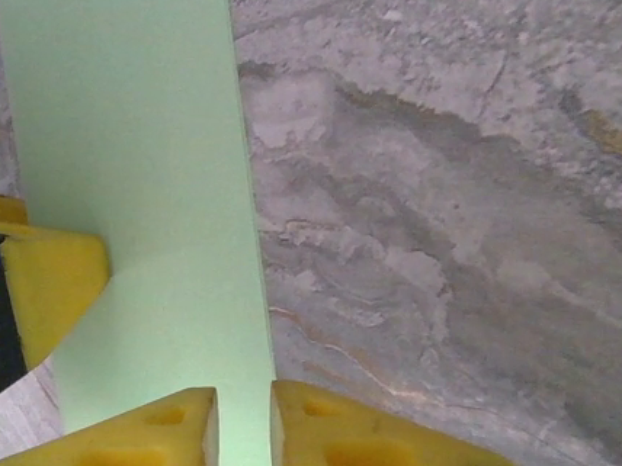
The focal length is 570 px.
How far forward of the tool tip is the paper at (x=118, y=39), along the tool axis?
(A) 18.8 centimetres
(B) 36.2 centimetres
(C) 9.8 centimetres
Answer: C
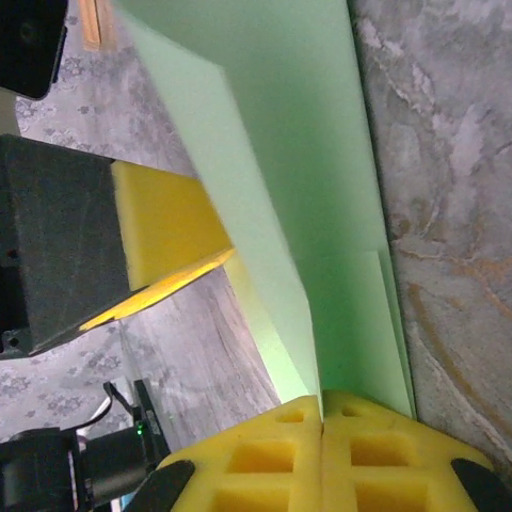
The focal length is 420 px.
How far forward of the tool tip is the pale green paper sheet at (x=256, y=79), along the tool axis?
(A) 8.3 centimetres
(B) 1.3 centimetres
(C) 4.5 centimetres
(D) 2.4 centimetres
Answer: D
